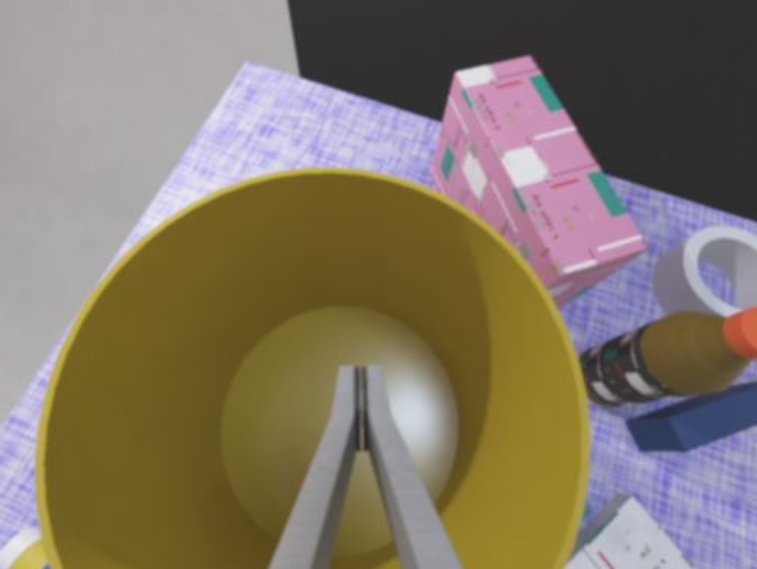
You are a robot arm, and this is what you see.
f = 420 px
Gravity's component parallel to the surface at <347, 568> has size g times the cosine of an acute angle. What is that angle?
3 deg
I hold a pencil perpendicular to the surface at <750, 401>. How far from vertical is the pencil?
0 deg
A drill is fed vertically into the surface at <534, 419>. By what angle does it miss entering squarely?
87 deg
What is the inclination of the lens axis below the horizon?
69 deg
